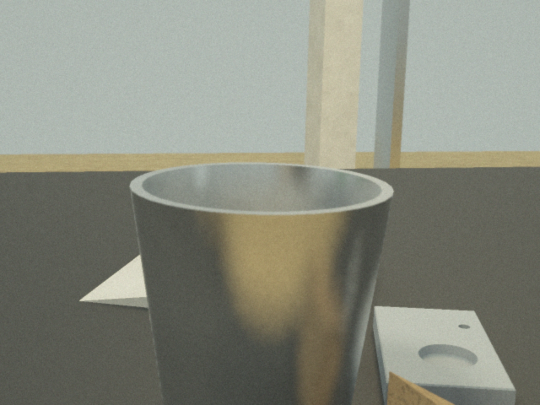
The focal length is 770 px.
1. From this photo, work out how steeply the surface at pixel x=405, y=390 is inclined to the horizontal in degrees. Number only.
89
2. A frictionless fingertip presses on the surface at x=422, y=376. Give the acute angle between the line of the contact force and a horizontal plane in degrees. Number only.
90
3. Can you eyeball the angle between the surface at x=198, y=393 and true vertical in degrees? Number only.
7
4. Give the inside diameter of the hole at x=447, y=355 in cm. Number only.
2
